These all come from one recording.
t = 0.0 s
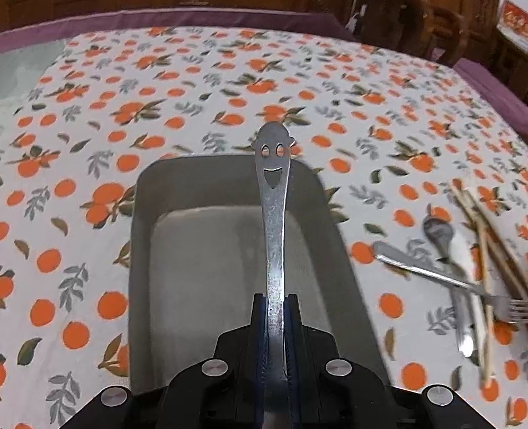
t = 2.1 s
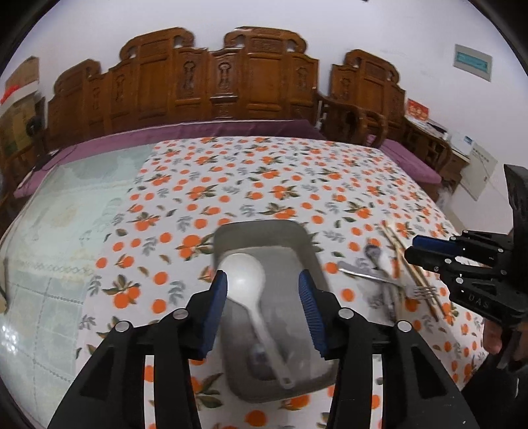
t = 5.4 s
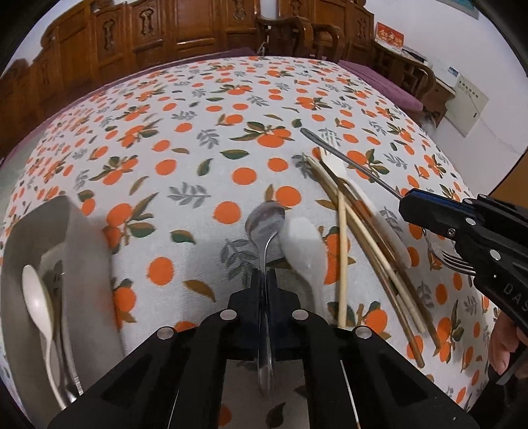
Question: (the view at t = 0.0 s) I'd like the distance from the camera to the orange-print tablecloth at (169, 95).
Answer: 36.1 cm.

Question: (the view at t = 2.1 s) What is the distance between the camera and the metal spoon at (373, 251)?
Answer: 31.2 cm.

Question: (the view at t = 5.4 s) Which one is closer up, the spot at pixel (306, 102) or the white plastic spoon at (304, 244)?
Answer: The white plastic spoon at (304, 244).

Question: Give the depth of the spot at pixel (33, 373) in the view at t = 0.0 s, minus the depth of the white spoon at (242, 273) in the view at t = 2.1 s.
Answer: -8.6 cm.

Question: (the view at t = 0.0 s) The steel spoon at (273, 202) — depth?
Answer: 12.3 cm.

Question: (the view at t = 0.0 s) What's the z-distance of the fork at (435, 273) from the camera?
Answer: 24.7 cm.

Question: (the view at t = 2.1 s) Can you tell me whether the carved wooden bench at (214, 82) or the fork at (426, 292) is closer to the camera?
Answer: The fork.

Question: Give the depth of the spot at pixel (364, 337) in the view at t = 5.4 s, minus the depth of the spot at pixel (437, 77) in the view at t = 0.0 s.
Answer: -51.8 cm.

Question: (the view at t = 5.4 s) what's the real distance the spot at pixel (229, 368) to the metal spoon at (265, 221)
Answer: 10.7 cm.

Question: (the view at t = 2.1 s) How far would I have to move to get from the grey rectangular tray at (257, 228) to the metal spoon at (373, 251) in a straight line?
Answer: 20.5 cm.

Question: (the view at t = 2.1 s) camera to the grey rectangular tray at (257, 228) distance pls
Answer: 27.4 cm.

